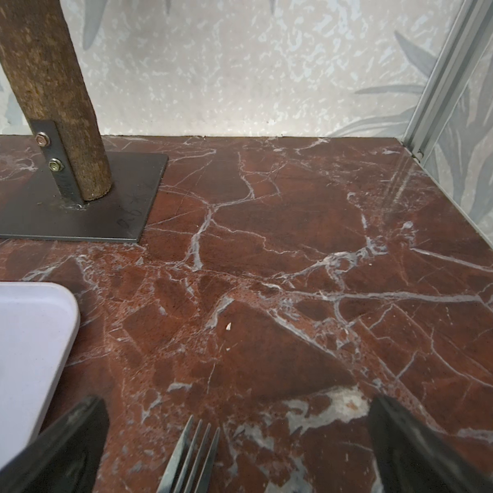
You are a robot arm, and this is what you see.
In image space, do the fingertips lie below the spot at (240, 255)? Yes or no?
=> Yes
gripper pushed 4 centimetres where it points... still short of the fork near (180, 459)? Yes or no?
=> No
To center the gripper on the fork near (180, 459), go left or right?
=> Left
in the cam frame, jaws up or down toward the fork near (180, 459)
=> Down
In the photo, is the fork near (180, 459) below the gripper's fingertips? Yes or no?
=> Yes
